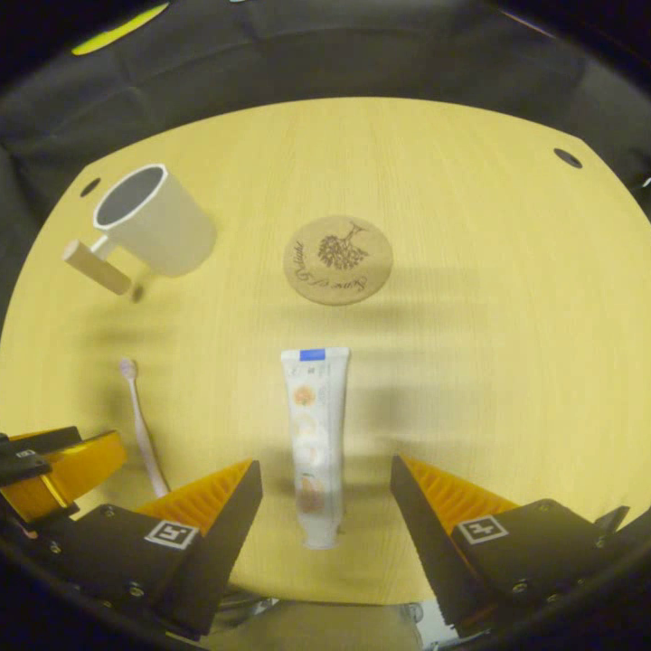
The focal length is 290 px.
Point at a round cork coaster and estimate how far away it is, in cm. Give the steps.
Location: (338, 251)
Edge pixels: (283, 260), (392, 260)
Span in the image = 392 − 283 = 109 px
Physical span ≈ 9.8 cm
Depth = focal length × physical span / span in the image = 290 × 9.8 / 109 = 26.1 cm
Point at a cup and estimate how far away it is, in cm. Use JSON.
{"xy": [149, 218], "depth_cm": 17.7}
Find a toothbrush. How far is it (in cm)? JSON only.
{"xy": [129, 369], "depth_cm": 24.4}
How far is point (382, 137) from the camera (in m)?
0.296
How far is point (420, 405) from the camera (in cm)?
20.5
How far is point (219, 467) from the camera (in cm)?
21.1
